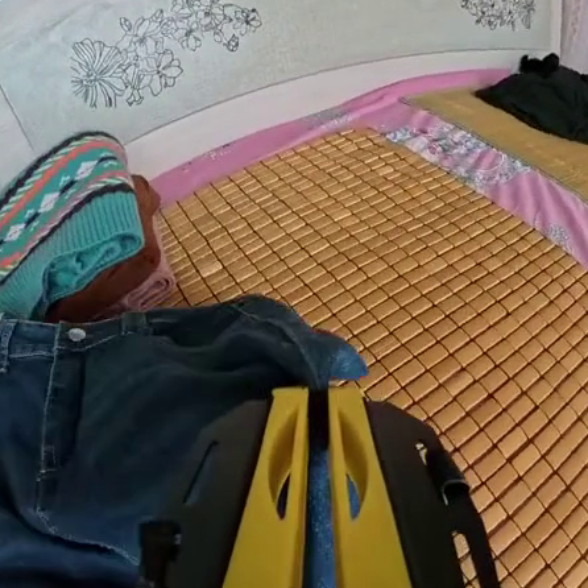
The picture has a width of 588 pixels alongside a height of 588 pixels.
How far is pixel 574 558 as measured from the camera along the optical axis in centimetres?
25.7

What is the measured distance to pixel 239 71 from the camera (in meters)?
0.867

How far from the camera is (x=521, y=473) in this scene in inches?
13.16

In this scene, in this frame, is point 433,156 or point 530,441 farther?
point 433,156

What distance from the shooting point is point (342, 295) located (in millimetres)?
540

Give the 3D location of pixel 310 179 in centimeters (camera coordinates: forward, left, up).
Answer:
(76.6, -3.1, 23.7)

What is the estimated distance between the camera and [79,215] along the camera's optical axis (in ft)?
1.591

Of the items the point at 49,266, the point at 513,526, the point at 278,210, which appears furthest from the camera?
the point at 278,210

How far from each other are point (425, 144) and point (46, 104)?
865mm

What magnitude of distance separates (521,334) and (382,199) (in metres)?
0.357

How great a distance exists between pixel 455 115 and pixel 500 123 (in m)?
0.127

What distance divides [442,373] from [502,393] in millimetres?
82

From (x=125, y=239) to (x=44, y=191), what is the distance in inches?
7.88

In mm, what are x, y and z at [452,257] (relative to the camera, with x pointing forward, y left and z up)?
(568, -251, 66)

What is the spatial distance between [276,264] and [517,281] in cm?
38.4

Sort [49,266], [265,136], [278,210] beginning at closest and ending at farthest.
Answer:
[49,266] → [278,210] → [265,136]

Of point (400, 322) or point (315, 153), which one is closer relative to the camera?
point (400, 322)

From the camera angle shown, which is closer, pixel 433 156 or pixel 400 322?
pixel 400 322

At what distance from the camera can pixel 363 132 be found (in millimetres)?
891

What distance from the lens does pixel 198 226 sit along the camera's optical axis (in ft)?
2.347

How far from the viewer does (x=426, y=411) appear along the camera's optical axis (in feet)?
1.301

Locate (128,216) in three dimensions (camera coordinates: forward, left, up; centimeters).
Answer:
(49.2, 22.6, 11.4)

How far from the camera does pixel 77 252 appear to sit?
46.4cm
